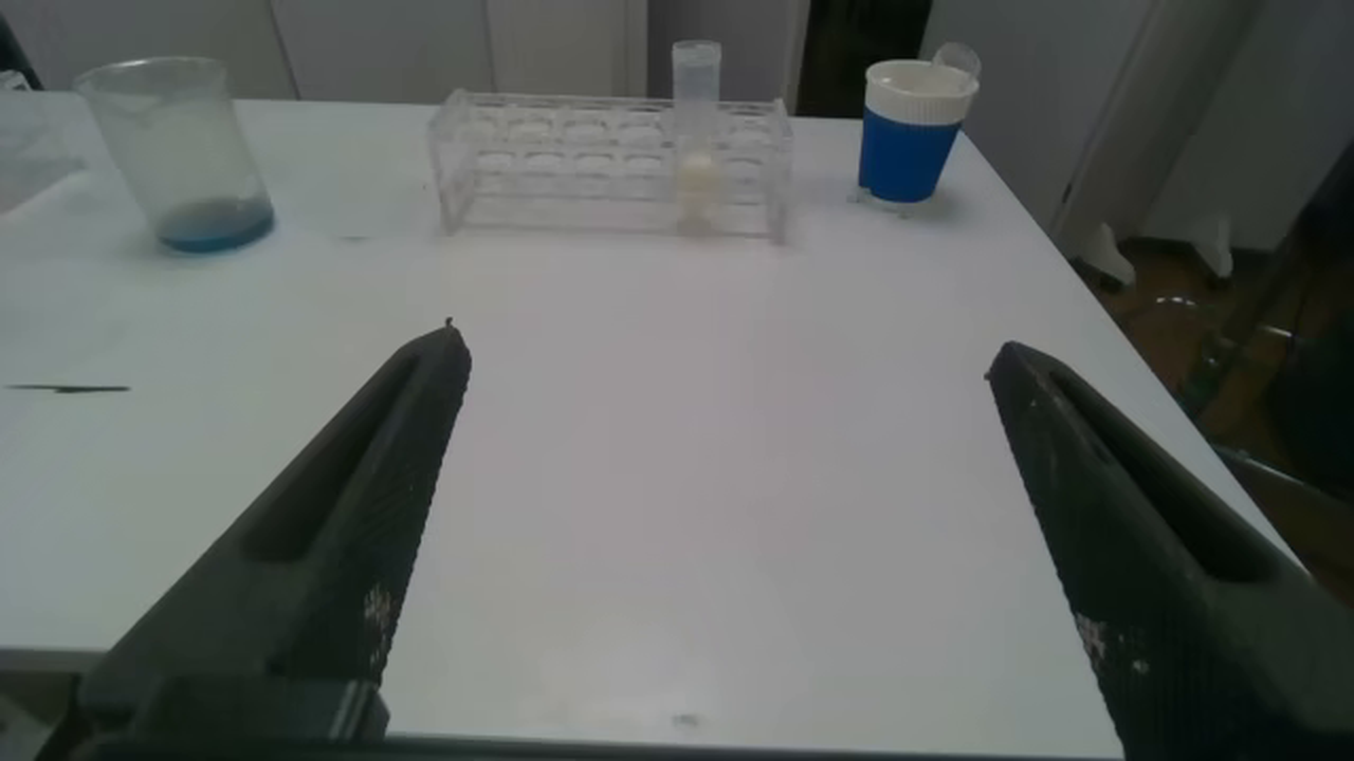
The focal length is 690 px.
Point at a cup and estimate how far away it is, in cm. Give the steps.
Location: (161, 104)
Endpoints: (143, 59), (209, 251)
Size in the image = √((209 - 143)² + (251 - 59)²) = 203 px
Physical size ≈ 12.2 cm
Distance = focal length × physical size / size in the image = 690 × 12.2 / 203 = 41.5 cm
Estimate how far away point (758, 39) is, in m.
1.165
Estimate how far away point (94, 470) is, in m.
0.313
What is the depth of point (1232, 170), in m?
1.708
